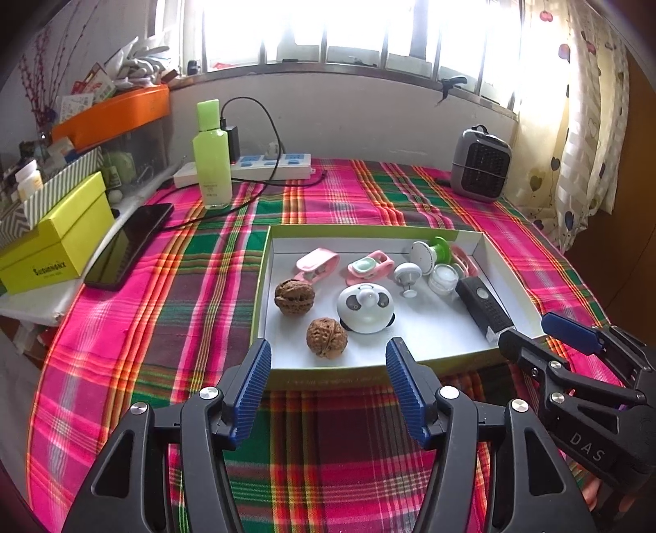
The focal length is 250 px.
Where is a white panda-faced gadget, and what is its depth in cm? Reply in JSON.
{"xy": [365, 308], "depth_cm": 18.9}
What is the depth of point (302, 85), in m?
0.45
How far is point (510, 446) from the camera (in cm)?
4.6
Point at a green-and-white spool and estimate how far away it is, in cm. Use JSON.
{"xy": [431, 251], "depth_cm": 22.4}
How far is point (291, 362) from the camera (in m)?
0.17
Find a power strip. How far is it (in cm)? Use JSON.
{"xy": [267, 166], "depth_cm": 38.7}
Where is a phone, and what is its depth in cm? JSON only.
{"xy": [129, 246], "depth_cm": 24.1}
